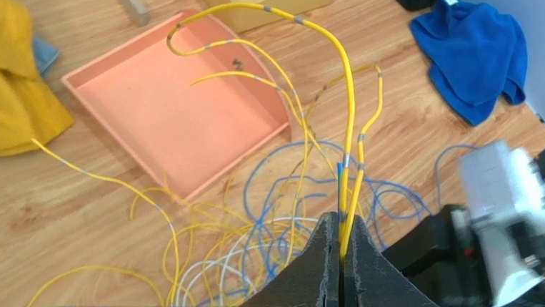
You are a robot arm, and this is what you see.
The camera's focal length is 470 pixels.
Query: In this picture, how far from the camera is pixel (312, 53)?
Result: 65.7cm.
Query: depth check: the orange tray @ (139, 111) vs pixel (543, 8), which is farther
Result: Pixel (543, 8).
Query: So which is further, pixel (311, 52) or pixel (18, 259)?
Result: Pixel (311, 52).
Query: camera to pixel (396, 127) distance pls
Result: 64.0cm.
Query: What is the depth value of pixel (331, 166)?
Result: 59.1cm.
Query: distance camera pixel (389, 197)
Result: 59.1cm.
Query: What's the spatial distance between the orange tray @ (139, 111) and pixel (396, 127)?
Result: 33.4cm.
